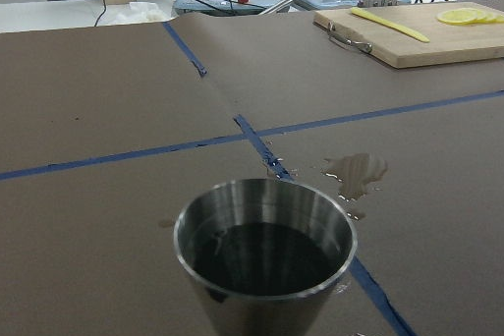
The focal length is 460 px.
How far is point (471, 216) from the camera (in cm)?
31.7
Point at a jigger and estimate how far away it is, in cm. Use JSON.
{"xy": [264, 247], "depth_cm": 15.5}
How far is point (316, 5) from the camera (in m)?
1.192
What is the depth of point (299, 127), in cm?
42.7
